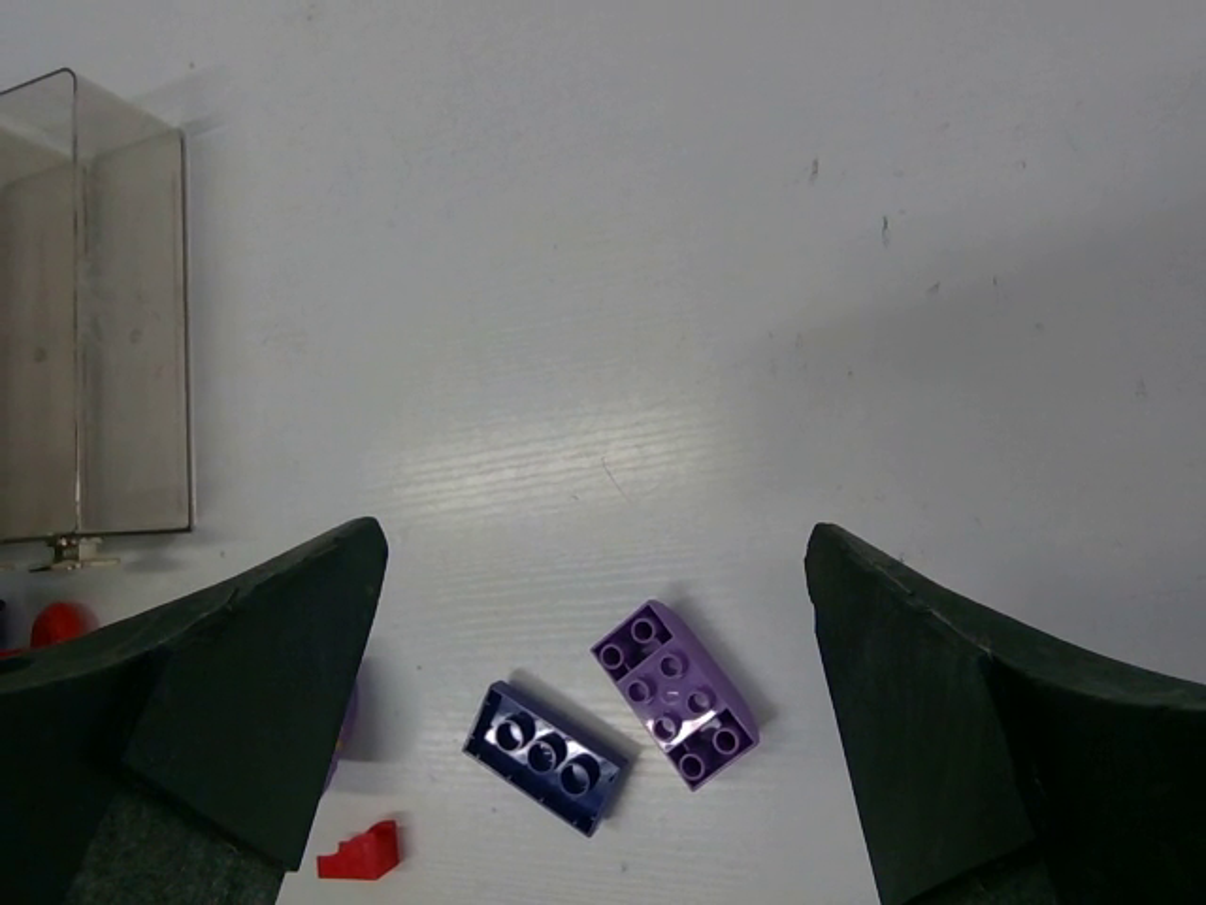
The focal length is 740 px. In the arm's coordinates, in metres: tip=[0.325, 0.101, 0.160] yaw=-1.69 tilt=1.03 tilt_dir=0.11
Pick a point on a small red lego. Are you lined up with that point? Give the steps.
Small red lego: at (370, 853)
Spot straight below the gripper: (750, 537)
Offset right in the picture ≈ -0.165 m
Offset up in the picture ≈ -0.138 m
Picture right, in the arm's axes = (cos(yaw), sin(yaw)) = (cos(-1.69), sin(-1.69)) = (-0.119, -0.993)
Picture up, in the arm's axes = (-sin(yaw), cos(yaw)) = (0.993, -0.119)
Move = offset right × picture right + offset up × picture up = -0.165 × (-0.119, -0.993) + (-0.138) × (0.993, -0.119) = (-0.117, 0.180) m
Target = tip + move = (0.325, 0.101) + (-0.117, 0.180) = (0.208, 0.281) m
Length of the move = √((-0.117)² + 0.180²) = 0.215 m
Lined up (within 0.02 m)? 0.215 ≥ 0.02, so no
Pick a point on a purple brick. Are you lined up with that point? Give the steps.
Purple brick: at (668, 677)
Spot straight below the gripper: (750, 537)
Offset right in the picture ≈ -0.028 m
Offset up in the picture ≈ -0.052 m
Picture right, in the arm's axes = (cos(yaw), sin(yaw)) = (cos(-1.69), sin(-1.69)) = (-0.119, -0.993)
Picture up, in the arm's axes = (-sin(yaw), cos(yaw)) = (0.993, -0.119)
Move = offset right × picture right + offset up × picture up = -0.028 × (-0.119, -0.993) + (-0.052) × (0.993, -0.119) = (-0.048, 0.034) m
Target = tip + move = (0.325, 0.101) + (-0.048, 0.034) = (0.277, 0.135) m
Length of the move = √((-0.048)² + 0.034²) = 0.059 m
Lined up (within 0.02 m)? 0.059 ≥ 0.02, so no
